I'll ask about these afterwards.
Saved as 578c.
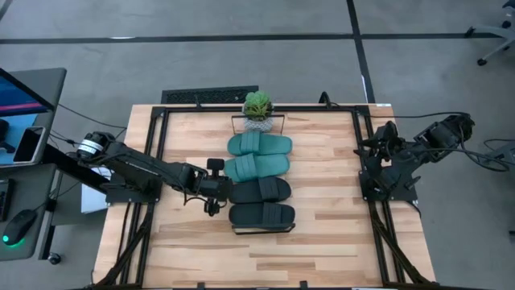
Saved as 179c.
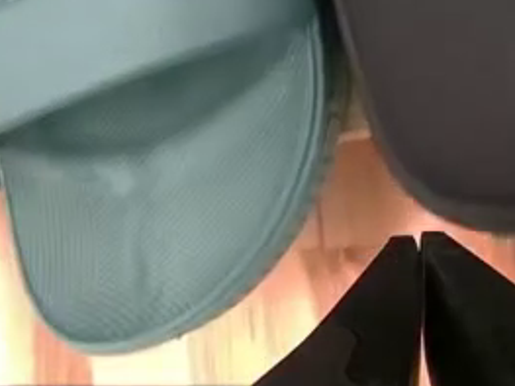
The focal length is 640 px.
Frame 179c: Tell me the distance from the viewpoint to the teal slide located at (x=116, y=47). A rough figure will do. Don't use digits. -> thirteen centimetres
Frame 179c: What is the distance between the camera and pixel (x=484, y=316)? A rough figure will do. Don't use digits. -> seven centimetres
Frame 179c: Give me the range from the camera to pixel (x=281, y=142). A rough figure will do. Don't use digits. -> fifteen centimetres
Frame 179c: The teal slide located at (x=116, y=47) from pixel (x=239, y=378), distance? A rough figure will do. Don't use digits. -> fourteen centimetres
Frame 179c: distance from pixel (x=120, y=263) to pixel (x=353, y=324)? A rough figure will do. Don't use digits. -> eleven centimetres
